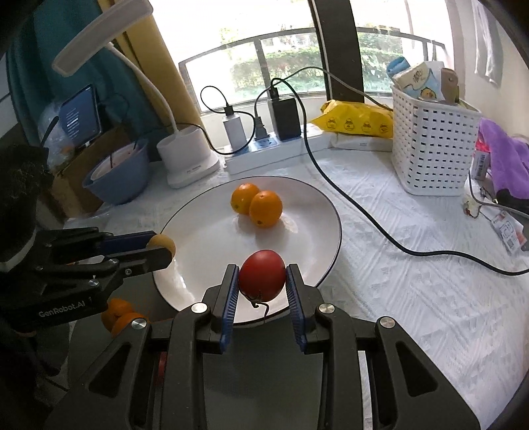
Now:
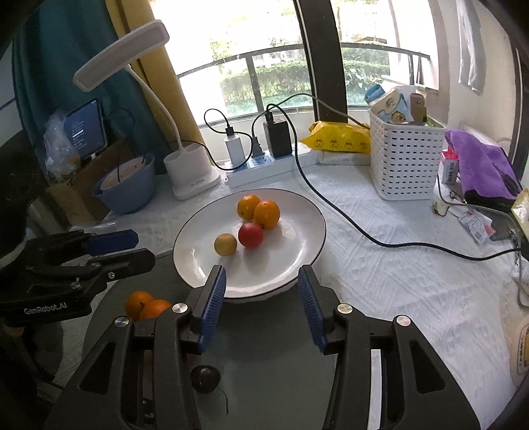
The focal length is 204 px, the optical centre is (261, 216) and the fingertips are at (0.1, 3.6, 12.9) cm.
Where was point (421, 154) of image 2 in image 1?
[454, 141]
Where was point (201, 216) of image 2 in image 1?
[191, 207]
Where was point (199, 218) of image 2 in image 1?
[188, 210]
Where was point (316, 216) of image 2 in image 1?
[328, 211]
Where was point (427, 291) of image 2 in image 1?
[458, 315]
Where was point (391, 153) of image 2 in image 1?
[421, 138]
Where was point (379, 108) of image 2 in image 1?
[406, 82]
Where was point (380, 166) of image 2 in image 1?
[405, 152]
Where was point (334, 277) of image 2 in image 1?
[349, 293]
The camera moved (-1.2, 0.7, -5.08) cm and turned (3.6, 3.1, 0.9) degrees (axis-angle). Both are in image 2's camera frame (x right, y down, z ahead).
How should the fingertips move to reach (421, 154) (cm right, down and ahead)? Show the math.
Same point in image 1: (454, 141)
Lens distortion: too large to triangulate
Depth ≈ 19.6 cm
Right of the camera ≈ 20.7 cm
Down from the camera ≈ -8.1 cm
Offset = (right, down, depth) - fingertips = (20.7, -8.1, 19.6) - (0.1, 3.6, 12.9) = (20.6, -11.7, 6.7) cm
Would the fingertips close on that exact spot? no
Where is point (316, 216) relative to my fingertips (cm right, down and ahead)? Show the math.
Same point in image 1: (328, 211)
Lens distortion: small
With the camera's turn undone = (328, 211) rotated by (-3.6, -3.1, -0.9) degrees = (316, 223)
Disparity in y = 223 - 216 = 7 px, too small to triangulate
Depth ≈ 23.0 cm
Right of the camera = (x - centre x) * depth / focal length = (316 - 261) * 23.0 / 204 = 6.2 cm
Down from the camera = (y - centre y) * depth / focal length = (216 - 216) * 23.0 / 204 = 0.0 cm
Offset = (right, down, depth) - fingertips = (6.2, 0.0, 23.0) - (0.1, 3.6, 12.9) = (6.1, -3.6, 10.1) cm
Would the fingertips close on that exact spot? no
